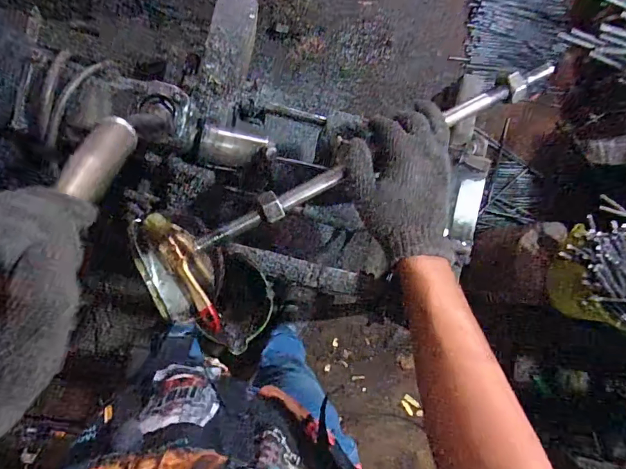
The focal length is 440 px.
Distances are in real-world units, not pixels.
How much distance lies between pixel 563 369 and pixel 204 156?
1.254 m

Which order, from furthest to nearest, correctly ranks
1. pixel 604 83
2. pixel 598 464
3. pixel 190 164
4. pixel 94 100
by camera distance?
pixel 604 83
pixel 598 464
pixel 190 164
pixel 94 100

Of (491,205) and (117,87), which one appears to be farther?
(491,205)

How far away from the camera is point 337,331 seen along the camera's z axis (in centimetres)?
137.2

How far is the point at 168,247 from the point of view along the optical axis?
579mm

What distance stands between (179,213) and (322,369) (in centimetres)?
93.2

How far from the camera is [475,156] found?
0.677 meters

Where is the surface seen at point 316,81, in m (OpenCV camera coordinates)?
(0.011, -0.475, 1.354)

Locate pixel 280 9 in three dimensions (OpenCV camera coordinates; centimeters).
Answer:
(-9.8, -68.0, 131.3)

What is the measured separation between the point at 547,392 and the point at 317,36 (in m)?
1.324

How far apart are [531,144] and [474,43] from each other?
1.320 feet

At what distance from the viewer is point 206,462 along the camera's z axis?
29.6cm

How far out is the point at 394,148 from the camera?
0.418m

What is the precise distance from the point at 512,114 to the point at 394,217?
134.6 centimetres

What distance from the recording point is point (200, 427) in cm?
38.1

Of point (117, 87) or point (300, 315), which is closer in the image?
point (117, 87)

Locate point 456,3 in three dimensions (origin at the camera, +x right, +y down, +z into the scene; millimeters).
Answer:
(473, -761, 1434)

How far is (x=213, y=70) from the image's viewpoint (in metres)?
0.601

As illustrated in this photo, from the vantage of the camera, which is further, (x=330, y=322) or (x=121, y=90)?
(x=330, y=322)

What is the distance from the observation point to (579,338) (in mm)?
1239

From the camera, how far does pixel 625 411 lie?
3.624 ft

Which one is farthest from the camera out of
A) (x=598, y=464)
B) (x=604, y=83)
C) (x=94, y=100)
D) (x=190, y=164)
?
(x=604, y=83)

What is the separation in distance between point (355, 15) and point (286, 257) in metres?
0.997
